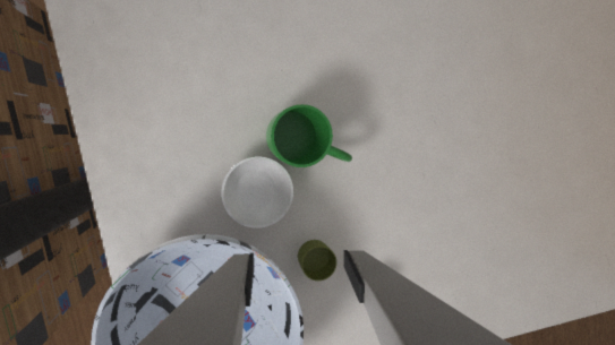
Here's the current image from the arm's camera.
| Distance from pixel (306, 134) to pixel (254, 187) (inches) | 4 inches |
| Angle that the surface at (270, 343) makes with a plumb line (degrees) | 31 deg |
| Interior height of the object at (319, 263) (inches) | 1 inch |
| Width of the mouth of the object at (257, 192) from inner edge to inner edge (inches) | 3 inches |
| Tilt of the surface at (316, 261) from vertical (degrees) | 90 deg |
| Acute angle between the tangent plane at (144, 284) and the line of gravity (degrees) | 39 deg |
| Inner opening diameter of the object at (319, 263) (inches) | 2 inches |
